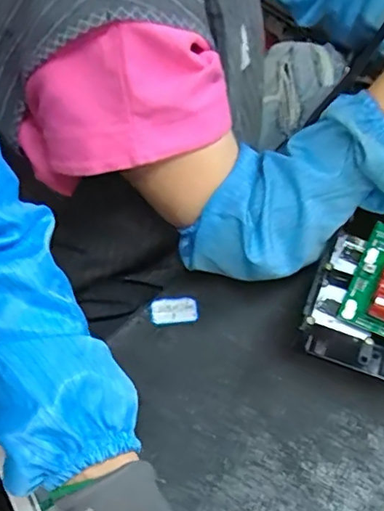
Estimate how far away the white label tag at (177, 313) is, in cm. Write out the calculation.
Endpoints: (150, 313), (198, 309)
Physical span: about 4.9 cm
Span in the image = sqrt((198 - 150)^2 + (313 - 309)^2) = 48 px
Focal length: about 540 px
Distance = focal length * physical span / span in the image = 540 * 4.9 / 48 = 55.1 cm
